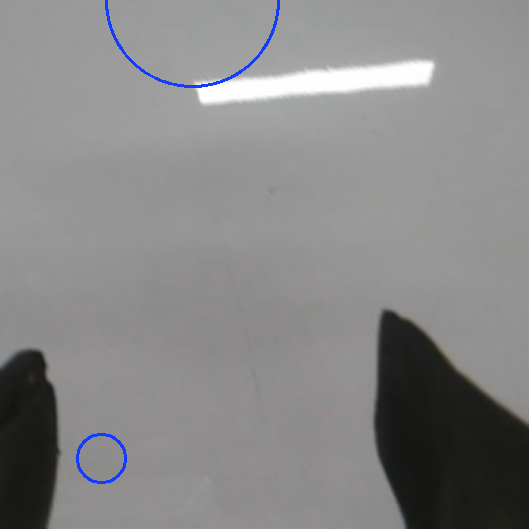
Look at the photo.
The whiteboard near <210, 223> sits 0.236m from the gripper's fingertips.
